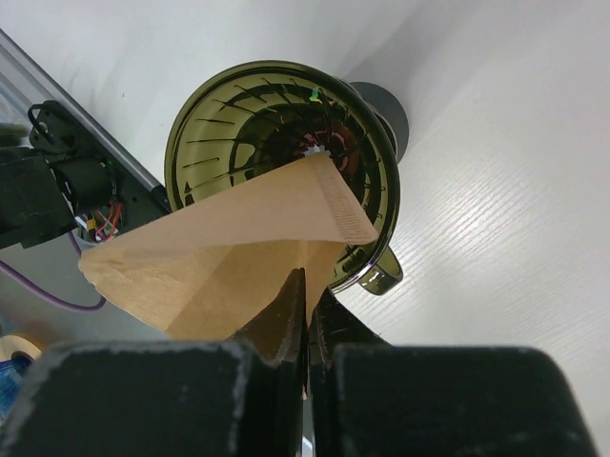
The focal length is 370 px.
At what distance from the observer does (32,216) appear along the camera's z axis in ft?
1.069

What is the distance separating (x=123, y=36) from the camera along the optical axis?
0.375 metres

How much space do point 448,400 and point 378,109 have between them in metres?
0.289

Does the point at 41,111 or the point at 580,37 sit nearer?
the point at 580,37

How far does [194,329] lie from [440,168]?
0.254 meters

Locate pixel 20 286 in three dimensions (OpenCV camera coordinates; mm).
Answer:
(-443, 85, 565)

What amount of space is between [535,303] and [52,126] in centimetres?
55.0

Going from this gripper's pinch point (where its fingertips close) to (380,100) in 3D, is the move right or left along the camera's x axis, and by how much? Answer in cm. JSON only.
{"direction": "right", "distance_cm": 5.9}

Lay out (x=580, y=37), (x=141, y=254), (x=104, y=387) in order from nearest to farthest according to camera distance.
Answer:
(x=104, y=387) < (x=141, y=254) < (x=580, y=37)

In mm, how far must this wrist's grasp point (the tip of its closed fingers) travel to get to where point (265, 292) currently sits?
32

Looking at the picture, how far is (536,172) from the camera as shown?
1.019 ft

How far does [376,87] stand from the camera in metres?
0.315

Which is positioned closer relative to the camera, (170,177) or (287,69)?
(287,69)

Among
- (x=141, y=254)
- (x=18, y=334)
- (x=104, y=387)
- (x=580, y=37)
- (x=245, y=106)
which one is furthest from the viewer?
(x=18, y=334)

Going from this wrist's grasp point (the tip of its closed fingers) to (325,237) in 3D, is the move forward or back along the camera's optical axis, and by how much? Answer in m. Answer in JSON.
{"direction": "back", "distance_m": 0.021}

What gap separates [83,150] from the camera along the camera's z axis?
1.398 ft

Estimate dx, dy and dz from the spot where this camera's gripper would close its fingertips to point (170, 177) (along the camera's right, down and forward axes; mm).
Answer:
(-64, -42, 24)

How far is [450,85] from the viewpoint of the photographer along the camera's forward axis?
0.306 meters

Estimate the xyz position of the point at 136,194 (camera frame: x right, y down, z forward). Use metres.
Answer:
(-0.200, -0.042, 0.429)

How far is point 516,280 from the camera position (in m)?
0.347

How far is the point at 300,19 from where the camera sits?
1.055ft

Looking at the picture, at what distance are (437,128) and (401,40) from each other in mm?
78

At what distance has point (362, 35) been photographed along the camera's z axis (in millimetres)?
312

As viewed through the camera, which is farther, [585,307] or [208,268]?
[585,307]

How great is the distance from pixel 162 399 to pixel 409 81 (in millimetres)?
331

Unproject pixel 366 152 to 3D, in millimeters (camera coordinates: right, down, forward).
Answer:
(25, -34, 163)

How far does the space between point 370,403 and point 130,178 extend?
1.485ft
